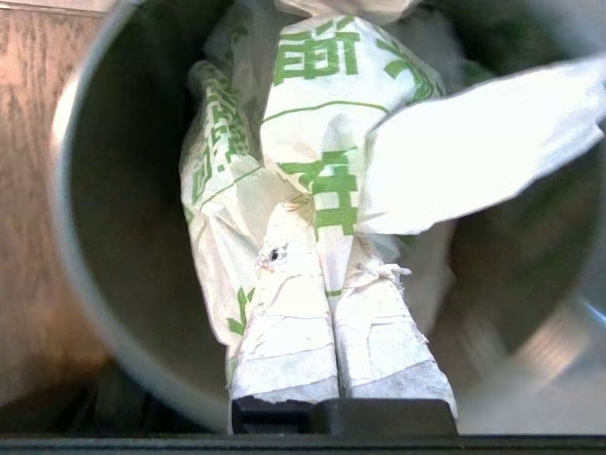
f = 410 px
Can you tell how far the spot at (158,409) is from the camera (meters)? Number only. 0.45
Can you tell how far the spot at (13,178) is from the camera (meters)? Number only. 0.45
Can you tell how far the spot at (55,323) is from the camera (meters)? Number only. 0.54
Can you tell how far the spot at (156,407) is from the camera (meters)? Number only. 0.45
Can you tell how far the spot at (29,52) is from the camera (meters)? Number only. 0.40
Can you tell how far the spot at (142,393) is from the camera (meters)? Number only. 0.45
